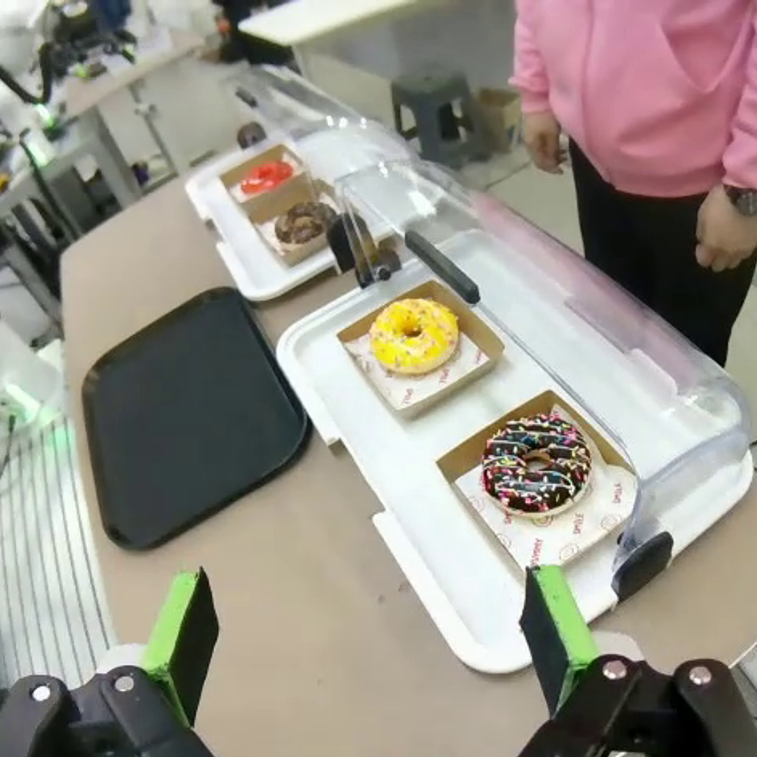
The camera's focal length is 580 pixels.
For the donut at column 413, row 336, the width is 9.3 cm.
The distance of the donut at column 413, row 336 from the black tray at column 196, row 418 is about 27.2 cm.
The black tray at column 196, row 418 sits 65.7 cm from the camera.
